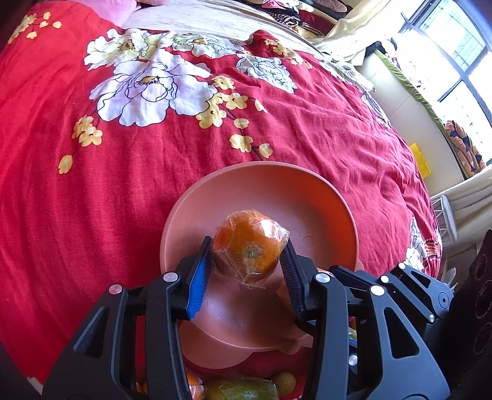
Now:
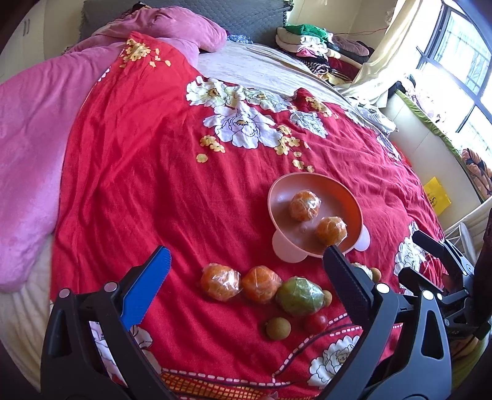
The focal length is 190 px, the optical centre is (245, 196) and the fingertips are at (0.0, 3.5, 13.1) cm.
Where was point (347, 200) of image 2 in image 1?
[334, 209]
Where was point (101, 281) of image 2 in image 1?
out of view
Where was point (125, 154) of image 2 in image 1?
out of view
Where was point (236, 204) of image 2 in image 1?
[107, 259]
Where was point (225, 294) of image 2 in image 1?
out of view
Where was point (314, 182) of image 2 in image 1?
[272, 180]
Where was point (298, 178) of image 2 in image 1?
[240, 175]
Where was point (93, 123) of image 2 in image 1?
out of view
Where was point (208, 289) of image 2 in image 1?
out of view
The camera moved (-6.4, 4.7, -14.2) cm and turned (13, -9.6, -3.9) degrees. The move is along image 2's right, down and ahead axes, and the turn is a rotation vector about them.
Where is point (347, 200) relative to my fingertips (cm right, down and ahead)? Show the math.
In image 1: (334, 209)
Lens distortion: significant, but it mostly cancels in the depth
Without the rotation = (334, 209) rotated by (-13, 9.6, 3.9) degrees = (380, 266)
Shift in y = 266 - 200 = 66 px
Pixels from centre = 266 - 196 = 70 px
Depth = (focal length * move down - pixels from centre * move ahead) / shift = (190 * 4.7 - 70 * (-14.2)) / 66 = (893 - (-994)) / 66 = 1887 / 66 = 28.6 cm
Right of the camera ~ 17.2 cm
Down from the camera ~ 0.6 cm
From the fingertips = (right, down, depth) - fingertips = (17.2, 0.6, 28.6) - (0.0, 3.5, 13.1) = (17.2, -2.9, 15.5) cm
Between the fingers? no
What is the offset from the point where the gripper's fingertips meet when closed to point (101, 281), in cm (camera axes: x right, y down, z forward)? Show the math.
In image 1: out of view, so can't triangulate
Depth by eye ~ 14.8 cm
Right of the camera ~ -15.8 cm
Down from the camera ~ 9.3 cm
From the fingertips = (right, down, depth) - fingertips = (-15.8, 9.3, 14.8) - (0.0, 3.5, 13.1) = (-15.8, 5.8, 1.7) cm
Between the fingers? no
